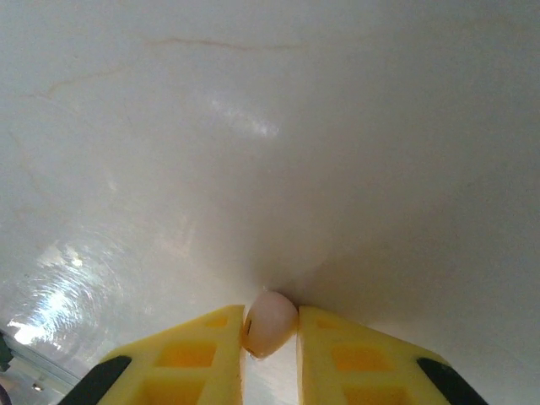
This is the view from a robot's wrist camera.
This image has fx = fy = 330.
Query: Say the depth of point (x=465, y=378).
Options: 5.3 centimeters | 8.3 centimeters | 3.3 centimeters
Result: 8.3 centimeters
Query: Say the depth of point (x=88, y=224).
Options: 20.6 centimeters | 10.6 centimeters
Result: 10.6 centimeters
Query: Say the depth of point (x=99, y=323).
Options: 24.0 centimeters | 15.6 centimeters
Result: 15.6 centimeters
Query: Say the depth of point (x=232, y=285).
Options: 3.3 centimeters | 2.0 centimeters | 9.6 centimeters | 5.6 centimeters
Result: 9.6 centimeters
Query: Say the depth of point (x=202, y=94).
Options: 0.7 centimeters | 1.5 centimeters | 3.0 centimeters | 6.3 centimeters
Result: 6.3 centimeters
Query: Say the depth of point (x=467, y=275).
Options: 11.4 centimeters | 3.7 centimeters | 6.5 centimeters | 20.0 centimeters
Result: 6.5 centimeters
